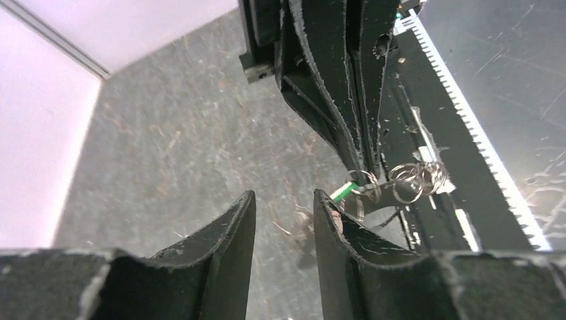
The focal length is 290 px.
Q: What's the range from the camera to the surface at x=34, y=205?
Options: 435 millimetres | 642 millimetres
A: 642 millimetres
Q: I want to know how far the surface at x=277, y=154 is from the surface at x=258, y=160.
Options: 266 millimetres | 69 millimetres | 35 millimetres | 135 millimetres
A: 35 millimetres
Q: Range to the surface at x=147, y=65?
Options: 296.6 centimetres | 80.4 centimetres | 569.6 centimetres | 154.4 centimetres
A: 80.4 centimetres
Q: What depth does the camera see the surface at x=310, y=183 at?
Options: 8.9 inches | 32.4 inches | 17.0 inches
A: 17.0 inches
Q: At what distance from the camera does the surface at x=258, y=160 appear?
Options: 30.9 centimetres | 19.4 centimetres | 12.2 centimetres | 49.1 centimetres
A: 49.1 centimetres
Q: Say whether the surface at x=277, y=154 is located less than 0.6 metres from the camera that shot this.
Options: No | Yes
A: Yes
